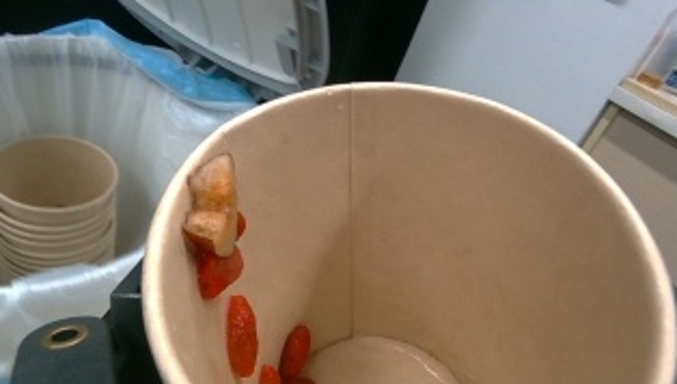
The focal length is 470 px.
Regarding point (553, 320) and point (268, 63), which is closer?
point (553, 320)

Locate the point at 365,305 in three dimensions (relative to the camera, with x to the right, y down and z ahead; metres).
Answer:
(0.009, 0.039, 0.160)

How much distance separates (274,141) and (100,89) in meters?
0.28

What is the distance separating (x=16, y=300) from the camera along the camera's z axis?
5.94 inches

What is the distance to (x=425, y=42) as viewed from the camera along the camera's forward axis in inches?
65.76

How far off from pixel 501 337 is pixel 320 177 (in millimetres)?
63

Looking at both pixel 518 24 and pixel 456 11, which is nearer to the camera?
pixel 518 24

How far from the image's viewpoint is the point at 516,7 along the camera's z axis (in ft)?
4.63

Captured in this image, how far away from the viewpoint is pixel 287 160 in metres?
0.10

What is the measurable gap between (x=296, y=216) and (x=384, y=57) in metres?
1.50

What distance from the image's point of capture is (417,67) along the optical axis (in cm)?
172.1

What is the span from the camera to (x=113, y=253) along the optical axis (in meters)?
0.34

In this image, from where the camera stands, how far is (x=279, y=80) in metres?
0.28

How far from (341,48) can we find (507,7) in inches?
20.26

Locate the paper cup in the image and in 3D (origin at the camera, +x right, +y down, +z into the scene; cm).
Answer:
(415, 275), at (2.4, 2.6, 14.5)

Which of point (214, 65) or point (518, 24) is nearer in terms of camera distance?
point (214, 65)

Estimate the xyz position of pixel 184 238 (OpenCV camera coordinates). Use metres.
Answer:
(-0.027, 0.008, 0.081)

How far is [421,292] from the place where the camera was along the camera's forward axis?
14.8 cm
